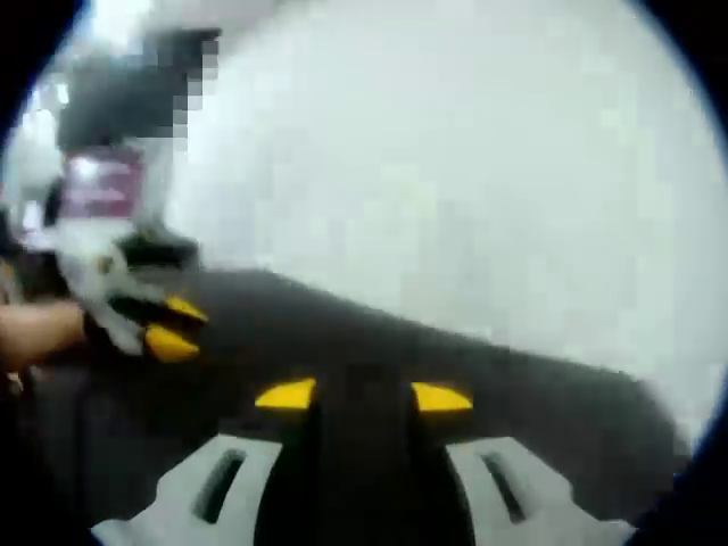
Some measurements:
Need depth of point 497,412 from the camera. Roughly 8.7 inches
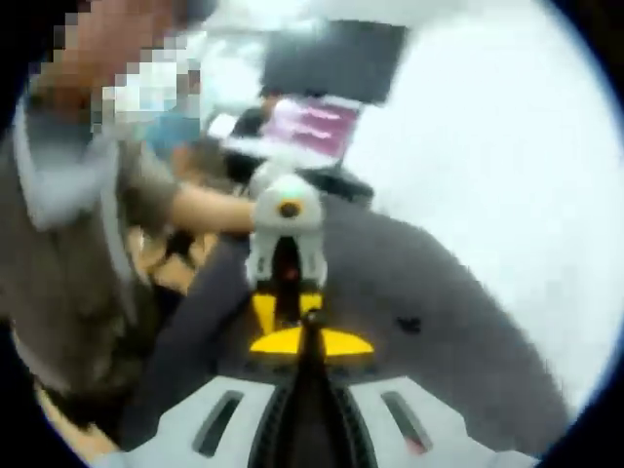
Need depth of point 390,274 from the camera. Roughly 14.7 inches
